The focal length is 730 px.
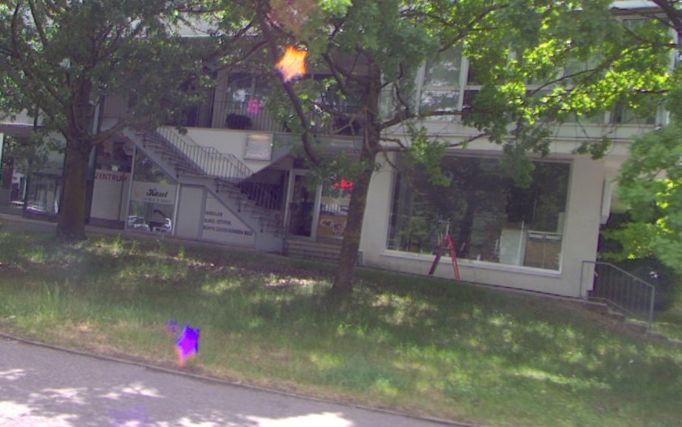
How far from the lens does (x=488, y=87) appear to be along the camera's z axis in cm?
1640

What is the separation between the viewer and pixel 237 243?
22.6 metres

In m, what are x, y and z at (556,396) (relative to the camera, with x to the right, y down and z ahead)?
(2.18, 1.83, 8.11)

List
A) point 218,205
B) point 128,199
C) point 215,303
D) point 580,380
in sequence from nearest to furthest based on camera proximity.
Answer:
1. point 580,380
2. point 215,303
3. point 218,205
4. point 128,199

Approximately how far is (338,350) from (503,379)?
1800mm

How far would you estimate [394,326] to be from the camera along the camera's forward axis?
37.1 ft

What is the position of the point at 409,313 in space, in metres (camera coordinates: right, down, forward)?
(1.14, 1.67, 13.10)

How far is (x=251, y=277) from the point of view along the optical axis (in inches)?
568

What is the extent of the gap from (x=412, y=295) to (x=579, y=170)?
710 centimetres

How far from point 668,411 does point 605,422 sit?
45.0 inches

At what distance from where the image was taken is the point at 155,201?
23684mm

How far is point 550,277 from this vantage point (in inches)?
783

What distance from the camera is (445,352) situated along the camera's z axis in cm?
972

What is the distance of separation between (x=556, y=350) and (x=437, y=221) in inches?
604

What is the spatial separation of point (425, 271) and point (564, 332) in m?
7.75

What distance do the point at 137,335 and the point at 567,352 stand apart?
6883mm

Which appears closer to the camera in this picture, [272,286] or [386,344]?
[386,344]

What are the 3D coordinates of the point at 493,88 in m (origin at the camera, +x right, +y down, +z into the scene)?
(3.15, -2.56, 16.44)

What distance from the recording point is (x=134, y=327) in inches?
306

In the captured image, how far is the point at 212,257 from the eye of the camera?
1802 cm

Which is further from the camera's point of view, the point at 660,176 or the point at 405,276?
the point at 405,276

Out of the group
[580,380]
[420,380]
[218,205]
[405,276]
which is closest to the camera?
[420,380]

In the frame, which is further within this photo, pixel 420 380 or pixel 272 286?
pixel 272 286
